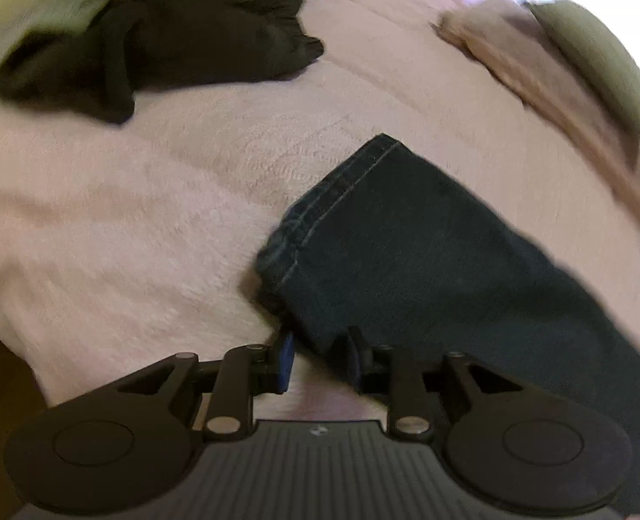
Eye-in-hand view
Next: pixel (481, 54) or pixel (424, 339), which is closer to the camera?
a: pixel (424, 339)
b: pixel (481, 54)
a

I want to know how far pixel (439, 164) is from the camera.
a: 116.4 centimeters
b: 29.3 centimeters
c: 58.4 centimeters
b

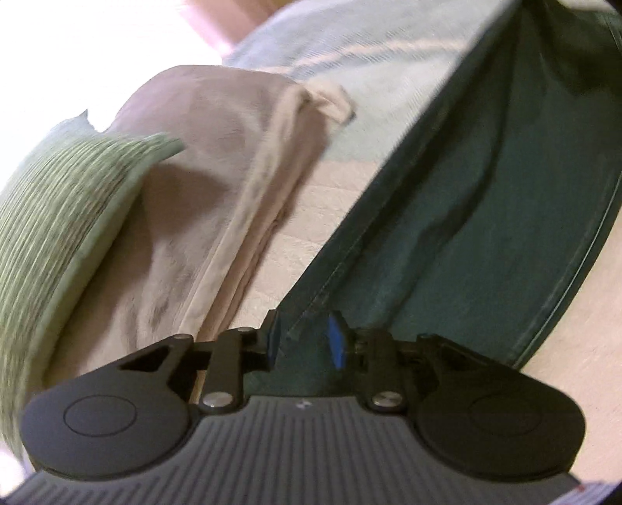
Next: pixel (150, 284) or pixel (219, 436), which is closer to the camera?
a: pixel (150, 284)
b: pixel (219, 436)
b

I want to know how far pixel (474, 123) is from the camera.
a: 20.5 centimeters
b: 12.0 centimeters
a

